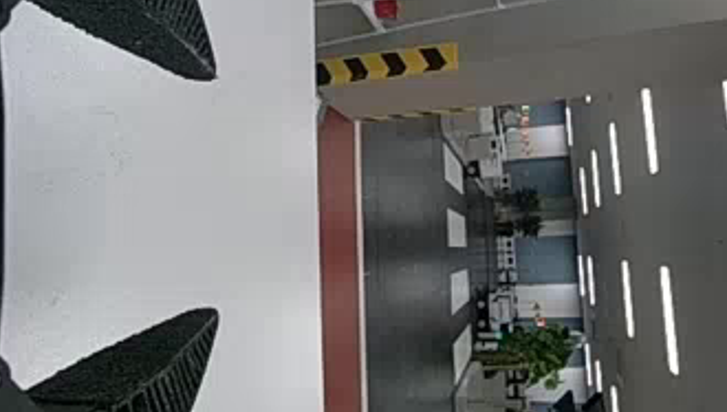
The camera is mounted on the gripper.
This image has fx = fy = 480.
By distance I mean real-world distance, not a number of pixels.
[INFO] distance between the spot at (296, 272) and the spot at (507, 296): 9.12 meters
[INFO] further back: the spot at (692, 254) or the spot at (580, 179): The spot at (580, 179)
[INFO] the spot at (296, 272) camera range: 0.52 meters
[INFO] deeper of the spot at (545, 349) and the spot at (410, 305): The spot at (545, 349)
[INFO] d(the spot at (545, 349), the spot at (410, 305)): 4.85 meters
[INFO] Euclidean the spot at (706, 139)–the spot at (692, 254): 1.26 meters
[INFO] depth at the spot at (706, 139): 4.05 meters
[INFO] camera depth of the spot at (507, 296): 9.02 meters
